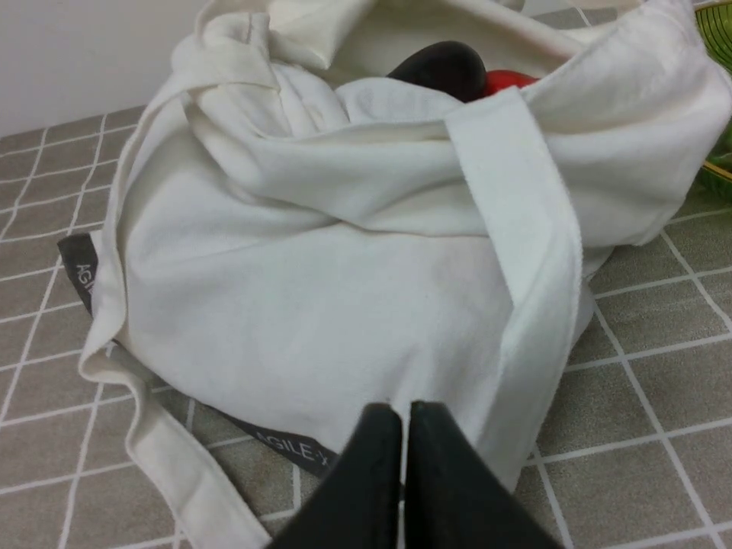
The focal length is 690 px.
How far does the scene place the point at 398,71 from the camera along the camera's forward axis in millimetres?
292

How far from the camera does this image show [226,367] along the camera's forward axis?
0.843 feet

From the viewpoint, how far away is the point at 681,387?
0.28 metres

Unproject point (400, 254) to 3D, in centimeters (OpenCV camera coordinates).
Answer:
(1.2, -0.7, 23.6)

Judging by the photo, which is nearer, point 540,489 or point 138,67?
point 540,489

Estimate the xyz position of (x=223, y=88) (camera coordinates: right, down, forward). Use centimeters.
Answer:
(-5.1, -6.7, 25.0)

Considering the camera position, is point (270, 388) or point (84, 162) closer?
point (270, 388)

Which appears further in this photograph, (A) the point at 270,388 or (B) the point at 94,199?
(B) the point at 94,199

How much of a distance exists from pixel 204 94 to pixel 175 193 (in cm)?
3.7

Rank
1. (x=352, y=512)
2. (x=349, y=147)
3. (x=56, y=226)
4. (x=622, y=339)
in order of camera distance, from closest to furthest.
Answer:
(x=352, y=512) < (x=349, y=147) < (x=622, y=339) < (x=56, y=226)

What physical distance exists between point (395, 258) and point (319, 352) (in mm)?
42

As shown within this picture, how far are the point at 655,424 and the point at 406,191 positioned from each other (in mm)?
140

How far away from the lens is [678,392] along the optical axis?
278mm

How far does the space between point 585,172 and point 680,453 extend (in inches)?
4.63

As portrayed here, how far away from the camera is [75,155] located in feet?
1.80

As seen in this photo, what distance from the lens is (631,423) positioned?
10.67 inches

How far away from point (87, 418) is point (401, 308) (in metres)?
0.19

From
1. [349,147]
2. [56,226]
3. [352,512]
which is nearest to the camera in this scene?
[352,512]

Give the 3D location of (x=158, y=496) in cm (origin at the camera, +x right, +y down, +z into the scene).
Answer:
(-8.8, 9.4, 29.6)

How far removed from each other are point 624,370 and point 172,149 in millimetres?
204

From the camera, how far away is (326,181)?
0.745 feet

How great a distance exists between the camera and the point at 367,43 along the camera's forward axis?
12.58 inches

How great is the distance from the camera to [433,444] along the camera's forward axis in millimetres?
97
